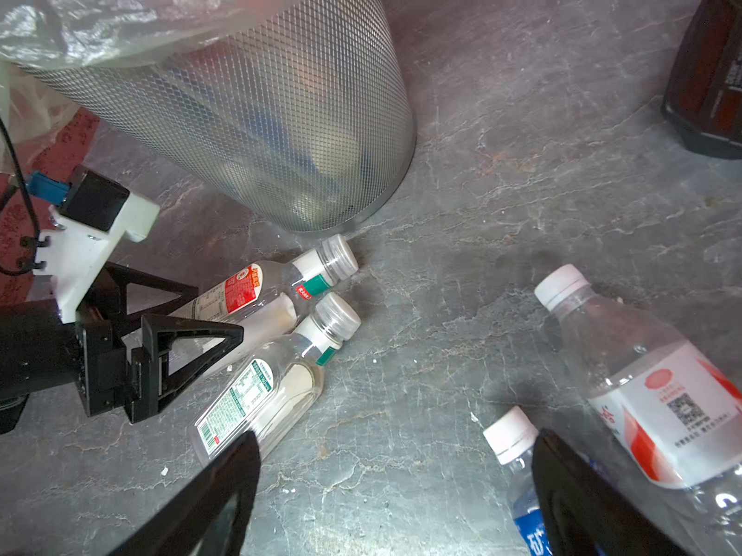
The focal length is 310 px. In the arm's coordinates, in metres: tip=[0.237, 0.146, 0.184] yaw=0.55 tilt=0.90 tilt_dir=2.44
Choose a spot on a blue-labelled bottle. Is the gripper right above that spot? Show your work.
Blue-labelled bottle: pixel (525, 520)
Going straight down, the gripper lands at: (470, 417)
Error right in the image: about 0.033 m
Error up in the image: about -0.046 m
Image right, in the arm's axes = (cos(yaw), sin(yaw)) = (cos(0.55), sin(0.55)) = (0.853, 0.523)
Image up, in the arm's axes = (-sin(yaw), cos(yaw)) = (-0.523, 0.853)
Move = error right * image right + error up * image up = 0.033 * (0.853, 0.523) + (-0.046) * (-0.523, 0.853) = (0.052, -0.022) m
Target = tip + move = (0.237, 0.146) + (0.052, -0.022) = (0.289, 0.124) m
Length of the move = sqrt(0.052^2 + (-0.022)^2) = 0.056 m
Lined up (within 0.02 m)? 0.056 >= 0.02, so no
